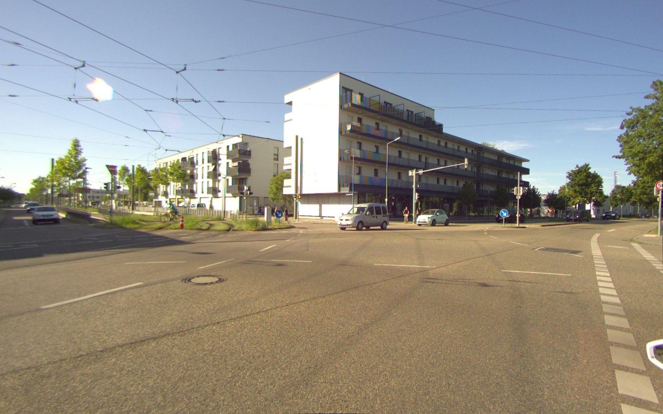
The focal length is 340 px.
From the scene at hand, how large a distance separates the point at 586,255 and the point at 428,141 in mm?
44196

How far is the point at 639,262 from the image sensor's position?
30.3ft

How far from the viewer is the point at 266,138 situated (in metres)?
61.1

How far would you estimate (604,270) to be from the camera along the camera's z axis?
26.2ft

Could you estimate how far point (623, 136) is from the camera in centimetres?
3269

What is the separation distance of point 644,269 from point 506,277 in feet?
13.5

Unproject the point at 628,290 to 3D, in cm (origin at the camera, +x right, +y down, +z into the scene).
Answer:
(536, 142, 618)

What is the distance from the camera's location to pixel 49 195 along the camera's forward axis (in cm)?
6149

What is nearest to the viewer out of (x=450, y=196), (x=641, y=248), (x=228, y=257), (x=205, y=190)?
(x=228, y=257)

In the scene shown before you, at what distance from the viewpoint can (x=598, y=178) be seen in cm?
6880

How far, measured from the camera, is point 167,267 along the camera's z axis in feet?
23.9

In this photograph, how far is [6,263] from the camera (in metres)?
8.45

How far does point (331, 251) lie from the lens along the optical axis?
32.1ft

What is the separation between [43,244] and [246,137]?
48.4m

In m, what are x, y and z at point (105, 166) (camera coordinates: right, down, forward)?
(-17.86, -3.23, 26.58)

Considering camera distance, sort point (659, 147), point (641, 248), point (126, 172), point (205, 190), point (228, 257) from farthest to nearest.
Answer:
point (126, 172)
point (205, 190)
point (659, 147)
point (641, 248)
point (228, 257)

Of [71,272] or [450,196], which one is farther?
[450,196]

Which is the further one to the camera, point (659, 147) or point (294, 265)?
point (659, 147)

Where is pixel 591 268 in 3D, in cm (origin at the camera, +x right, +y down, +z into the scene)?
(617, 137, 815)

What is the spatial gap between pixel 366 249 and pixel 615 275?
5923 mm

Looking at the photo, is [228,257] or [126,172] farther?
[126,172]

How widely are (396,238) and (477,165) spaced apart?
6030cm

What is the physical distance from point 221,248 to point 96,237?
8.10m
